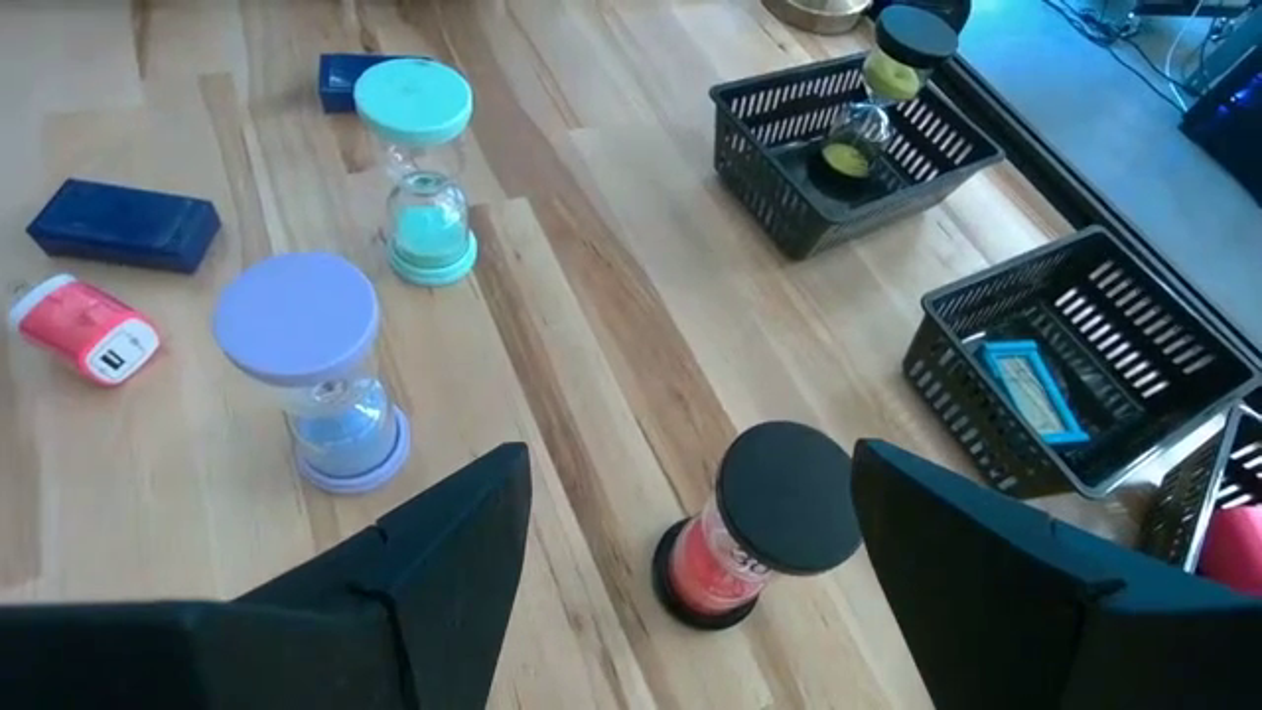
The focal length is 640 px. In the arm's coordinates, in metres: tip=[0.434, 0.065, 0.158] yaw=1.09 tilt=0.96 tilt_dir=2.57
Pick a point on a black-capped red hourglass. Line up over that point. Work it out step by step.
Black-capped red hourglass: at (760, 523)
Where the gripper would land: (619, 641)
Offset right in the picture ~ 0.031 m
Offset up in the picture ~ 0.015 m
Picture right, in the arm's axes = (cos(yaw), sin(yaw)) = (cos(1.09), sin(1.09)) = (0.462, 0.887)
Picture up, in the arm's axes = (-sin(yaw), cos(yaw)) = (-0.887, 0.462)
Move = offset right * picture right + offset up * picture up = 0.031 * (0.462, 0.887) + 0.015 * (-0.887, 0.462) = (0.001, 0.034) m
New position = tip + move = (0.434, 0.065) + (0.001, 0.034) = (0.435, 0.099) m
Distance to move = sqrt(0.001**2 + 0.034**2) = 0.034 m
Lined up to begin with (within 0.02 m)? 0.034 >= 0.02, so no
